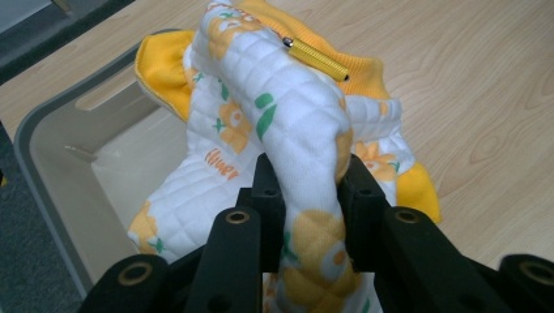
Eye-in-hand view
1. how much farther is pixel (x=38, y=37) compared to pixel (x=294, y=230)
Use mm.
1069 mm, approximately.
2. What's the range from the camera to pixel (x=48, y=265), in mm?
Depth: 915 mm.
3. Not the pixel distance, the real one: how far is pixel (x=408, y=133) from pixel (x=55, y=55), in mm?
Straight line: 482 mm.
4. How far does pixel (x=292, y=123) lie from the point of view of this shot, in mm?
77 mm.
